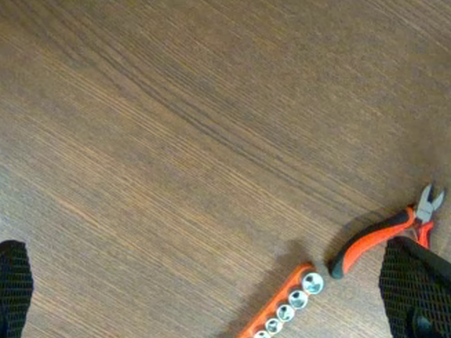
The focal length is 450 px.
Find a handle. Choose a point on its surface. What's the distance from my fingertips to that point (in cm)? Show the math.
Where the fingertips would meet: pixel (205, 262), depth ≈ 9.5 cm
Handle: pixel (348, 257), depth ≈ 35.2 cm
Ahead = object depth - fingertip depth = 35.2 - 9.5 = 25.7 cm
Right of the fingertips ≈ 11.0 cm
Down from the fingertips ≈ 8.7 cm
Straight-line distance = sqrt(ahead^2 + right^2 + down^2) = sqrt(25.7^2 + 11.0^2 + 8.7^2) = 29.3 cm
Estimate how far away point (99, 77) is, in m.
0.366
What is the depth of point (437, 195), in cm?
36.3
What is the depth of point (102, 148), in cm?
36.2
